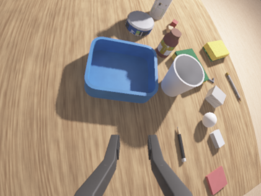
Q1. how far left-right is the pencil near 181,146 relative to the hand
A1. Right 11.3 centimetres.

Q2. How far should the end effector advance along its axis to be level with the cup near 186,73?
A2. 29.6 centimetres.

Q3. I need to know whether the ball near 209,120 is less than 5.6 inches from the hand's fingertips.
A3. Nope.

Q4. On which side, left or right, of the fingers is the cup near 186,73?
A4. Right.

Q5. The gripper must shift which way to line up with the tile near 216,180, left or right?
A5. Right.

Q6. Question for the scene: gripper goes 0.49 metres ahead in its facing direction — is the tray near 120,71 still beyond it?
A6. Nope.

